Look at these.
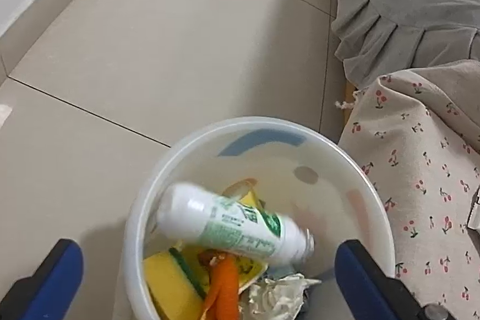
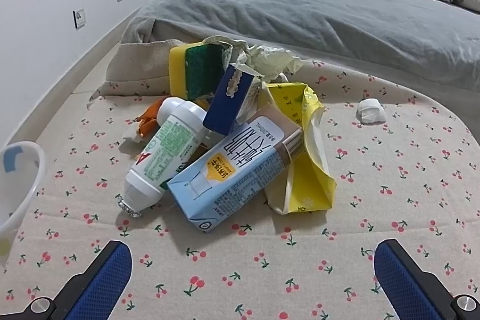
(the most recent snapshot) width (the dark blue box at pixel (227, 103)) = 0.025 m.
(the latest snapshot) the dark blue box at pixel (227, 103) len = 0.061 m.
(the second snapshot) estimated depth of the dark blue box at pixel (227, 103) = 0.232 m.
